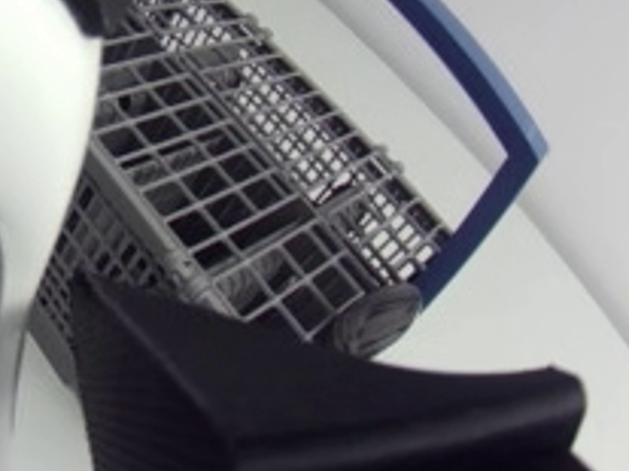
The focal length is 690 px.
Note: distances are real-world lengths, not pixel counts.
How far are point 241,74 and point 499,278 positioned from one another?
34.4 centimetres

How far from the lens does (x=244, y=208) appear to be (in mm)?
266

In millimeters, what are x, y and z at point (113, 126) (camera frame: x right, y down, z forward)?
(-74, -41, 247)

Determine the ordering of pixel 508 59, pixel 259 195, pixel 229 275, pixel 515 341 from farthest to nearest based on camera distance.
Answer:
pixel 508 59, pixel 515 341, pixel 259 195, pixel 229 275

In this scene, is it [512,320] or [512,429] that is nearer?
[512,429]

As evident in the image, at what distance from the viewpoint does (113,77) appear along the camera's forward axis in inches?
10.67

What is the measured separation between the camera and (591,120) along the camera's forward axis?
0.630 m

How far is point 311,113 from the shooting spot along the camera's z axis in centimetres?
33.0

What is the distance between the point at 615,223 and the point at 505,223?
0.408 feet

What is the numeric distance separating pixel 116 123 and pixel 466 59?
0.428 feet

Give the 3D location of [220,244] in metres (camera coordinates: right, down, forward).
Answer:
(-0.034, 0.003, 0.247)

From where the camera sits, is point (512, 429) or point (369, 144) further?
point (369, 144)

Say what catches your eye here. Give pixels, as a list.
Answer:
- white utensil (10, 113)

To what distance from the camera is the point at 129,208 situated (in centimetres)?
23.5

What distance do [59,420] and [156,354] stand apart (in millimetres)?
257

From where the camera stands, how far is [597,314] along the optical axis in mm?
645

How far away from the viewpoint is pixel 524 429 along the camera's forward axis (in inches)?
2.11

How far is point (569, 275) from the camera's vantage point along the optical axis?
65.8cm
